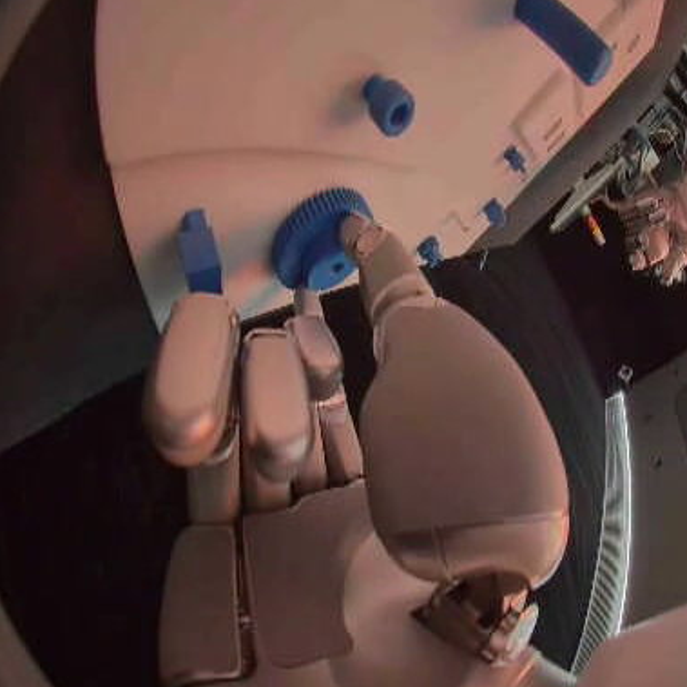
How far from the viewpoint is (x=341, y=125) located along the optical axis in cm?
7.0

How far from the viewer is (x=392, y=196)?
138 millimetres

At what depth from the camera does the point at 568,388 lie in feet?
3.635

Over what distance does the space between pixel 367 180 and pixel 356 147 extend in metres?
0.037

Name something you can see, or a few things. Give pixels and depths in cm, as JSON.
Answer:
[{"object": "blue gear", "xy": [318, 236], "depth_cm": 11.7}]

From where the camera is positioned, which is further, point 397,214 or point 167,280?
point 397,214

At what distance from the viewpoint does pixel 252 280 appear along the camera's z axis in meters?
0.133

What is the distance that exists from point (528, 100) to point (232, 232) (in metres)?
0.196

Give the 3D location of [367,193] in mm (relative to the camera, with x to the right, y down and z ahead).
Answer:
(12, -66, 124)

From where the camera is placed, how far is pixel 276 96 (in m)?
0.052

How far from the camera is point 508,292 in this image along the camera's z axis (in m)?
1.110

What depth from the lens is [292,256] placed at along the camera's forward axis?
0.120 m

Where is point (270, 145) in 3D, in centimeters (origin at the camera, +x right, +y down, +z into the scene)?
(-2.3, -4.8, 6.3)

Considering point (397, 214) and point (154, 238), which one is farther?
point (397, 214)

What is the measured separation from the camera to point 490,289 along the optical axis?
1026 mm

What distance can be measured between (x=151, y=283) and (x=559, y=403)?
5.174 feet

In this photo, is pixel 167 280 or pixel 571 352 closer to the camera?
pixel 167 280
